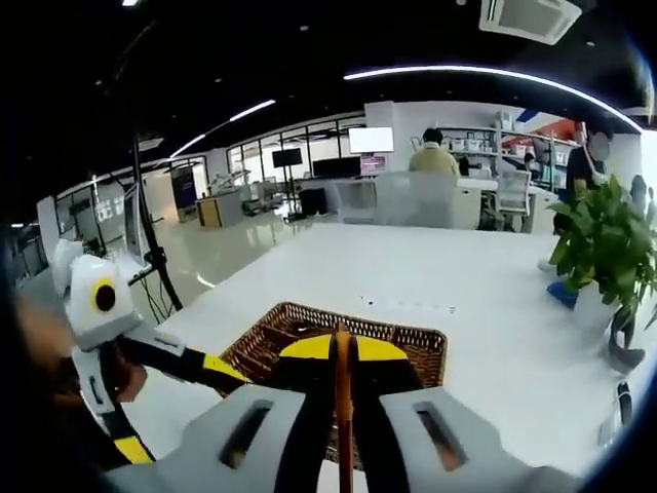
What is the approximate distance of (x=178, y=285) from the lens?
7.465 ft

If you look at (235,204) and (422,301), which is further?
(235,204)

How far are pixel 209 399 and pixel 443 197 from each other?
1.25m

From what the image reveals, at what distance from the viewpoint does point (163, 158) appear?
4654 mm

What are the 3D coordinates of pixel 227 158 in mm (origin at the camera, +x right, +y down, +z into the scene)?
(-3501, -2505, 5724)

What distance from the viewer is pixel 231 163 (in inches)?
227.41

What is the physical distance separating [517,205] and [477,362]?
99.29 inches

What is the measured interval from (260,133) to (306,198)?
2693 millimetres

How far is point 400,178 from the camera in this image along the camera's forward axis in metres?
1.18

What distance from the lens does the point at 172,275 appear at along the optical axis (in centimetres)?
252.0

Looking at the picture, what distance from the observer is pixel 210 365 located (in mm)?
151

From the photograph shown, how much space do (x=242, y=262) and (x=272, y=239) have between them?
2.818 feet

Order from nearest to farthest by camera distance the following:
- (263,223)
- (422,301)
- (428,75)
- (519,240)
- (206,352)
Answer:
(206,352) → (422,301) → (519,240) → (428,75) → (263,223)

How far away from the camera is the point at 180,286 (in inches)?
88.76

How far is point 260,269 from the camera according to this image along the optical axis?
0.73 m

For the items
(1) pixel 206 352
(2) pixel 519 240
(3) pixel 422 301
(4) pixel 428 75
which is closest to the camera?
(1) pixel 206 352

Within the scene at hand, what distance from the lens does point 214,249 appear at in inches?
136.43

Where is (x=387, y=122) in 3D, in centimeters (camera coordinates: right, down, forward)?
(107.2, -266.5, 435.5)

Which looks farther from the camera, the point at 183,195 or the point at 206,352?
the point at 183,195

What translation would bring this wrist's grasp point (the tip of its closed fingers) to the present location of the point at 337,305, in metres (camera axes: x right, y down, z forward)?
(-0.019, 0.109, 0.395)

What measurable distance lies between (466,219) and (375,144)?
5.184 ft

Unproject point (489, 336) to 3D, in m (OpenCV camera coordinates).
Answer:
(0.324, 0.211, 0.356)

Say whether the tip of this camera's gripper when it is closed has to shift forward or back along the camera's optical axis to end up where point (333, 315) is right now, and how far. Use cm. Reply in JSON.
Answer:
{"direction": "forward", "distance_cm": 28.7}

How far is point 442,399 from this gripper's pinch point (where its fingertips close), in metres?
0.08

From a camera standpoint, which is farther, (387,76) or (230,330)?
(387,76)

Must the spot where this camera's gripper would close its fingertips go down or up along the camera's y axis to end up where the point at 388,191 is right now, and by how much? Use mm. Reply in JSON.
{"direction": "up", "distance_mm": 336}

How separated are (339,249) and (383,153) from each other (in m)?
2.51
